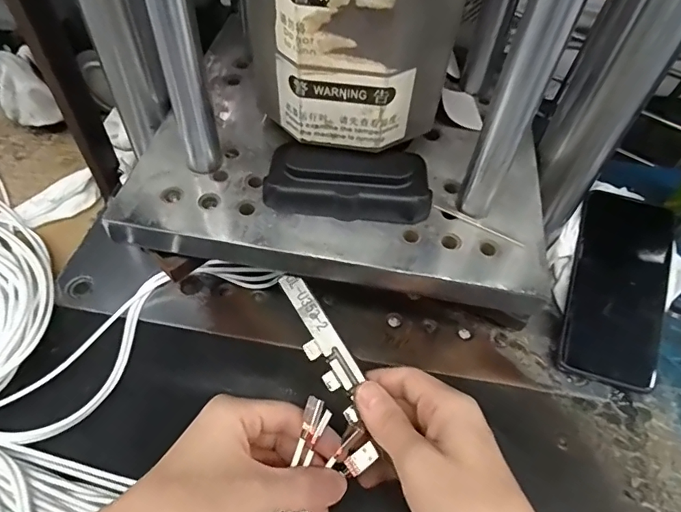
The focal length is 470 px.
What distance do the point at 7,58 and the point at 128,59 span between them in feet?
0.788

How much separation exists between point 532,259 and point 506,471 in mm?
126

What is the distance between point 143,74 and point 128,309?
0.186 meters

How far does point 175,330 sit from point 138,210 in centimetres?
12.2

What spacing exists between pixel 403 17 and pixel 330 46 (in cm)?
3.9

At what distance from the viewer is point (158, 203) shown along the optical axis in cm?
31.3

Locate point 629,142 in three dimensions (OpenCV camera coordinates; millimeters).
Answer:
(379, -149, 621)

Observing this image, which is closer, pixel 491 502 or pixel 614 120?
pixel 491 502

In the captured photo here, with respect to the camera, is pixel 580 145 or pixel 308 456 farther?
pixel 580 145

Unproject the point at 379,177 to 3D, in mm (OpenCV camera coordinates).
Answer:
(25, -50, 304)

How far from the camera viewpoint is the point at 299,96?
27.6 cm

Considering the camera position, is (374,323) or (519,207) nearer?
(519,207)

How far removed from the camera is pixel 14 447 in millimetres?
319

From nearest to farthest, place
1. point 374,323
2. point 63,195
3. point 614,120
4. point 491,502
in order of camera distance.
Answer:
point 491,502
point 614,120
point 374,323
point 63,195

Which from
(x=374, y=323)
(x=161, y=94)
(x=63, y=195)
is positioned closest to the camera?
(x=161, y=94)

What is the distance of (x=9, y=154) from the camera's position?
54.6 centimetres

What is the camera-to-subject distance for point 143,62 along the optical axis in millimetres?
348

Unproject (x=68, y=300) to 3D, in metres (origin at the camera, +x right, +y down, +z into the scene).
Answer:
(-0.234, 0.038, 0.407)

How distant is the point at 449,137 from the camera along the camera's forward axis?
14.54 inches

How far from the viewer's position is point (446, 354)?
15.35 inches

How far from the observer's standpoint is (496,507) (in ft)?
0.783

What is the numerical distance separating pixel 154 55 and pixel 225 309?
0.204 meters

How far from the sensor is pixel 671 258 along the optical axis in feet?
1.338
